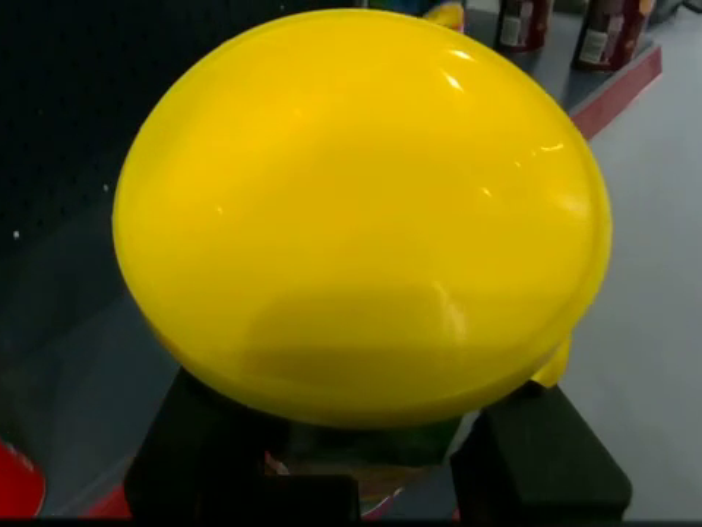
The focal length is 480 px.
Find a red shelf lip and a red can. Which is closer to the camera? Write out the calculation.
Red shelf lip: at (598, 110), depth ≈ 53.4 cm
Red can: at (511, 43), depth ≈ 63.0 cm
Comparison: 53.4 < 63.0
Answer: red shelf lip
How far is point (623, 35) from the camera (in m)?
0.549
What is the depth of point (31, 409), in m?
0.334
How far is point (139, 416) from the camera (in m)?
0.317
